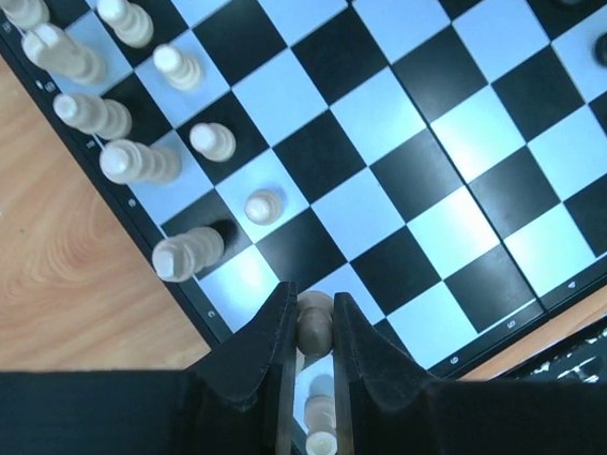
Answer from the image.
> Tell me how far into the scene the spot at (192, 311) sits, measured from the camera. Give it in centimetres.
Roughly 21.9 cm.
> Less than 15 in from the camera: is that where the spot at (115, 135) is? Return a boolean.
True
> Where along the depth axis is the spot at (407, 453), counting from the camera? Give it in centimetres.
Roughly 4.2 cm.
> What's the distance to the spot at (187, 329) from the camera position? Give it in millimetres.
Roughly 237 mm.
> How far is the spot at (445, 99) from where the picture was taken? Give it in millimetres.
Roughly 205 mm.
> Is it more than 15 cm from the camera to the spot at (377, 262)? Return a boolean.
True
